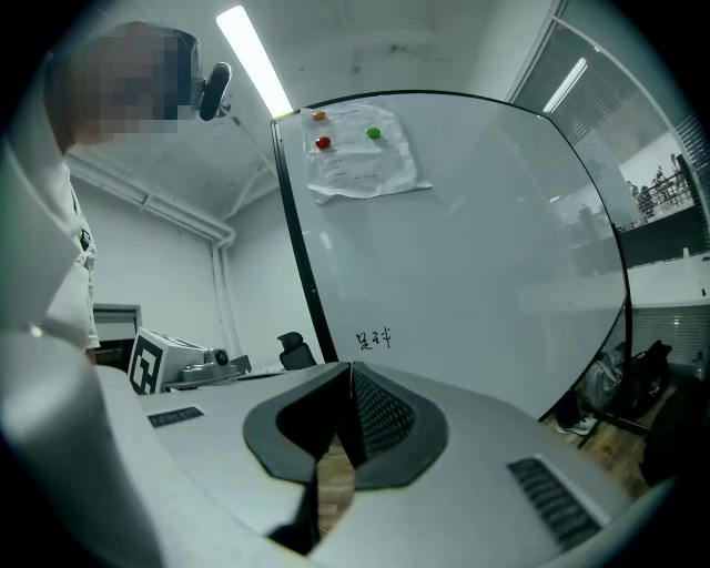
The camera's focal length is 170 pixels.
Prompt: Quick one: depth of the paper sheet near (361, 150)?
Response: 274 millimetres

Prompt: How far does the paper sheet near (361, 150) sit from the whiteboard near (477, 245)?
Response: 274 millimetres

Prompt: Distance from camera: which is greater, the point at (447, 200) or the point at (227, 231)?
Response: the point at (227, 231)

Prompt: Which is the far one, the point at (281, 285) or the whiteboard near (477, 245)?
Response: the point at (281, 285)

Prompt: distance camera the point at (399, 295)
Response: 240 millimetres

